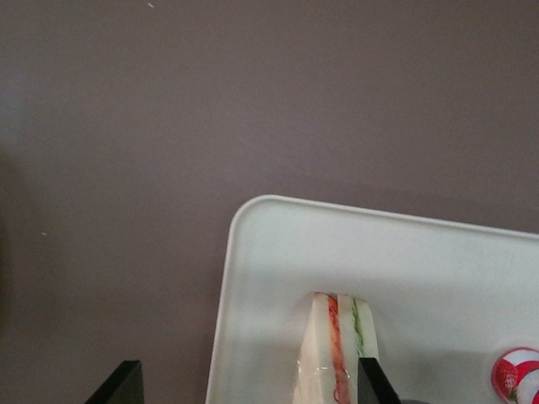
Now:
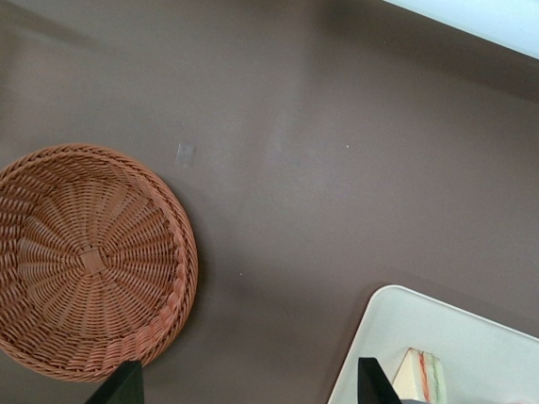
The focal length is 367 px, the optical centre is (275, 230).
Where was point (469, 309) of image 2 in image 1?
[398, 210]
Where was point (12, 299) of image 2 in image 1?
out of view
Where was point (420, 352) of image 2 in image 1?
[333, 296]
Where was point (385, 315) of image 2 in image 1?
[265, 249]
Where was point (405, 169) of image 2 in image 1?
[244, 14]
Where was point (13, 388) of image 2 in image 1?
out of view
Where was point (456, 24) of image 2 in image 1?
out of view
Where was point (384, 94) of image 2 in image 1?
out of view
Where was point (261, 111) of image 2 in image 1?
out of view
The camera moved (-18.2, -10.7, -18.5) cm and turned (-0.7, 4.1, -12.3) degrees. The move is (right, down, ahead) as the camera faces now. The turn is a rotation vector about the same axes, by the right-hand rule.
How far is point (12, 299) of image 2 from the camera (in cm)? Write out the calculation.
In image 1: out of view, so can't triangulate
Depth ≈ 48.1 cm
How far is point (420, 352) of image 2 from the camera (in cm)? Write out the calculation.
In image 1: (333, 296)
Lens distortion: small
Without the rotation = (333, 296) rotated by (0.7, -4.1, 12.3) degrees = (292, 299)
Shift in x = 292 − 420 = -128 px
Pixels from centre = 292 − 275 = 17 px
Depth = (focal length × move right − pixels from centre × move ahead) ÷ shift = (367 × (-18.2) − 17 × (-18.5)) ÷ (-128) = (-6679.4 − (-314.5)) ÷ (-128) = -6364.9 ÷ (-128) = 49.7 cm
